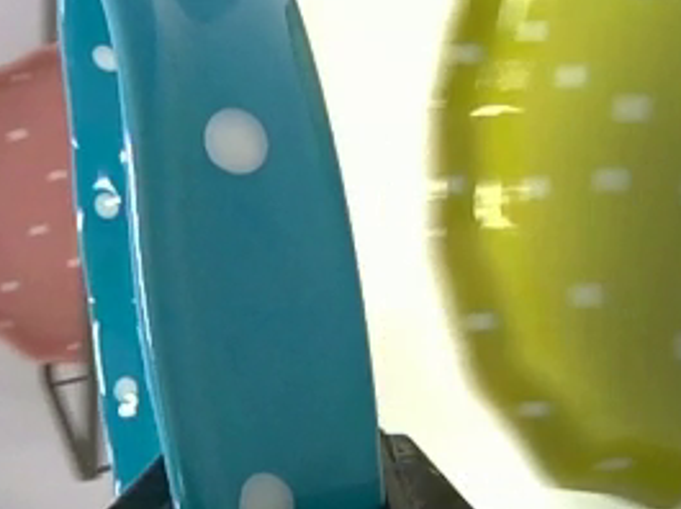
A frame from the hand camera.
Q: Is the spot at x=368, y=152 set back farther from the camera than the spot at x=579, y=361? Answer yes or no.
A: yes
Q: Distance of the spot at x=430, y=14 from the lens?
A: roughly 40 cm
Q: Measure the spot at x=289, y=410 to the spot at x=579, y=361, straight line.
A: roughly 21 cm
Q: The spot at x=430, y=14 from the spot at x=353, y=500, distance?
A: roughly 32 cm
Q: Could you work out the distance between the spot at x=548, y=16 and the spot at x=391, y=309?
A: roughly 16 cm
